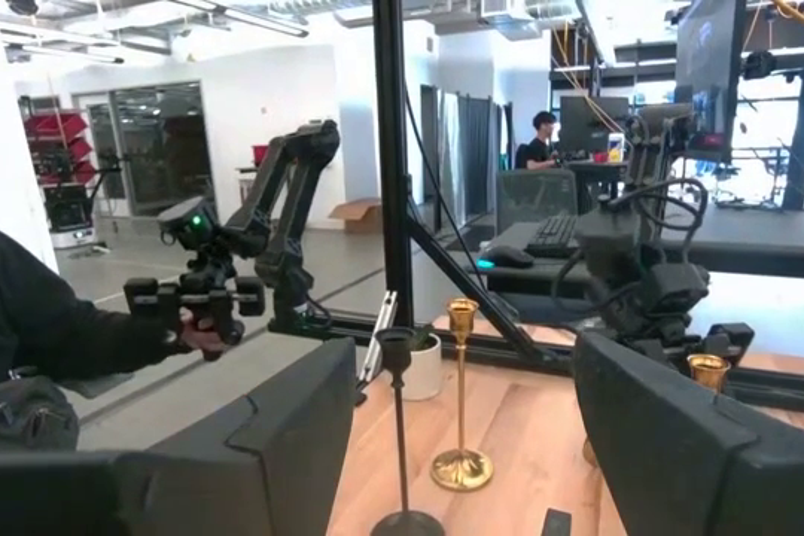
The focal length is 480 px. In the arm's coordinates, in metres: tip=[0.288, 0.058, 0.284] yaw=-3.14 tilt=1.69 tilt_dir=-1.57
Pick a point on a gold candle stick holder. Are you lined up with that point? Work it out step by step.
Gold candle stick holder: at (707, 365)
Going straight down, the gripper lands: below the image
Gap right in the image ≈ 0.229 m
Gap up in the image ≈ 0.279 m
Image right, in the arm's axes = (cos(yaw), sin(yaw)) = (cos(-3.14), sin(-3.14)) = (-1.000, -0.002)
Image up, in the arm's axes = (-sin(yaw), cos(yaw)) = (0.002, -1.000)
Move = gap right × image right + gap up × image up = 0.229 × (-1.000, -0.002) + 0.279 × (0.002, -1.000) = (-0.228, -0.279) m
Target = tip + move = (0.288, 0.058) + (-0.228, -0.279) = (0.060, -0.221) m
Length of the move = √((-0.228)² + (-0.279)²) = 0.360 m
Lined up (within 0.02 m)? 0.360 ≥ 0.02, so no
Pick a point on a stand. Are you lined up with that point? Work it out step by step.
Stand: at (390, 337)
Going straight down, the gripper lands: below the image
Gap right in the image ≈ -0.040 m
Gap up in the image ≈ 0.255 m
Image right, in the arm's axes = (cos(yaw), sin(yaw)) = (cos(-3.14), sin(-3.14)) = (-1.000, -0.002)
Image up, in the arm's axes = (-sin(yaw), cos(yaw)) = (0.002, -1.000)
Move = gap right × image right + gap up × image up = -0.040 × (-1.000, -0.002) + 0.255 × (0.002, -1.000) = (0.041, -0.255) m
Target = tip + move = (0.288, 0.058) + (0.041, -0.255) = (0.329, -0.197) m
Length of the move = √(0.041² + (-0.255)²) = 0.258 m
Lined up (within 0.02 m)? 0.258 ≥ 0.02, so no
